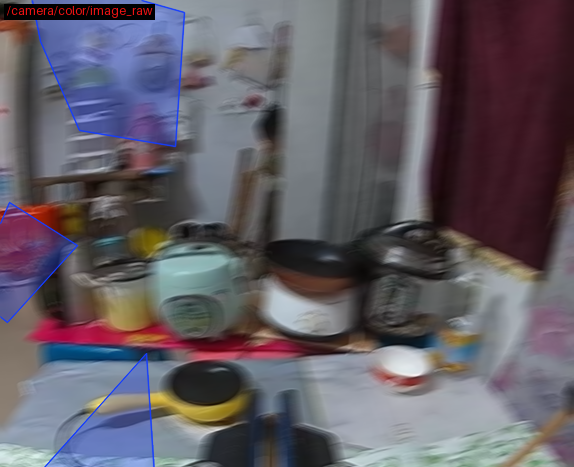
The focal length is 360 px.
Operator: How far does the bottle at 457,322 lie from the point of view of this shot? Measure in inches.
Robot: 27.2 inches
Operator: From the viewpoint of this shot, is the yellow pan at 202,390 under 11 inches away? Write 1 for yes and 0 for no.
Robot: 0
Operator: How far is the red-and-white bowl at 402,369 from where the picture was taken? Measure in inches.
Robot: 25.8 inches
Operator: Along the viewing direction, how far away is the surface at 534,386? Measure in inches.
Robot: 22.9 inches
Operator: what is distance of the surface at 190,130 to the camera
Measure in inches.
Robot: 83.5 inches
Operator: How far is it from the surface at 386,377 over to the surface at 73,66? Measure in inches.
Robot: 94.9 inches
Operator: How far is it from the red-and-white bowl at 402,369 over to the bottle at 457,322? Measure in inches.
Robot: 6.3 inches
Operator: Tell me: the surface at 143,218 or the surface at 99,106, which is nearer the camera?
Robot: the surface at 99,106
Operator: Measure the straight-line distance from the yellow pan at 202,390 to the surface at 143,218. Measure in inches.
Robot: 65.1 inches
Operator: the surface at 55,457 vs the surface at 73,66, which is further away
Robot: the surface at 73,66
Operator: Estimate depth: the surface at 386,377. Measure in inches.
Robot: 25.2 inches
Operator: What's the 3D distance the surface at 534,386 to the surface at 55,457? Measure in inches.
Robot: 35.7 inches
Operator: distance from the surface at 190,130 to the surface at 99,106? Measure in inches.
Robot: 23.3 inches
